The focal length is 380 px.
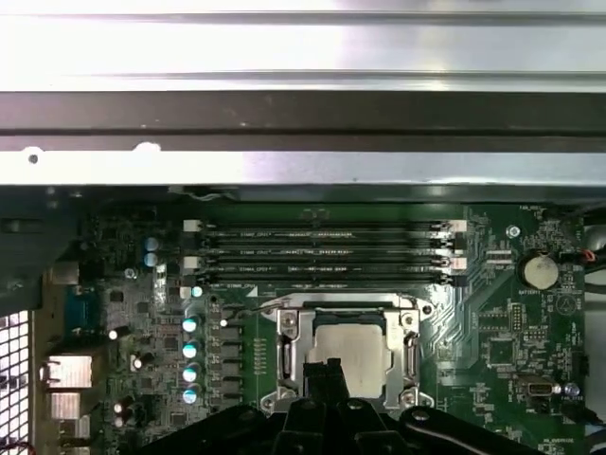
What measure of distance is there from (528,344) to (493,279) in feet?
0.147

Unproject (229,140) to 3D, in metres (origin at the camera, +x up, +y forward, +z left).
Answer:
(0.018, 0.074, 0.014)

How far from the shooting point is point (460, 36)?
24.7 cm

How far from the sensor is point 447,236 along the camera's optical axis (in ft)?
0.696

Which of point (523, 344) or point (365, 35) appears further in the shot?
point (365, 35)

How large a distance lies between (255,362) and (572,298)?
194 millimetres

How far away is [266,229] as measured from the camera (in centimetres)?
22.1

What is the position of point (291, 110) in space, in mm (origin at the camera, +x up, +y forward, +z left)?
(23, 73, 2)

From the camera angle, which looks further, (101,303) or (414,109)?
(101,303)

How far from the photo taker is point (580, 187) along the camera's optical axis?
0.077 meters

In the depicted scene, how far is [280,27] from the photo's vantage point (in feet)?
0.809

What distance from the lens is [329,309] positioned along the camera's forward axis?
8.50 inches

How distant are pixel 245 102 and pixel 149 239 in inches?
6.44

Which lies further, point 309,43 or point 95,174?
point 309,43

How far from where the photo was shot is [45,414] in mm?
194

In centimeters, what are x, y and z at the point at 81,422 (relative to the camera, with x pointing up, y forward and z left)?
(-10.6, 20.7, 12.2)

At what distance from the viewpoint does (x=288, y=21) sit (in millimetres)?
246

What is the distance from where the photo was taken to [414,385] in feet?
0.713

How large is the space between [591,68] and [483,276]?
0.163 m

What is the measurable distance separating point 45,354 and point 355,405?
17.1 cm

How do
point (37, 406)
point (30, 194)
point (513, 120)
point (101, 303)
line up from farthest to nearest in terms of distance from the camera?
point (101, 303)
point (37, 406)
point (30, 194)
point (513, 120)

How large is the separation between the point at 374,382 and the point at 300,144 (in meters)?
0.179

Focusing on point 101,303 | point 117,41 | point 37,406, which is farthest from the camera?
point 117,41
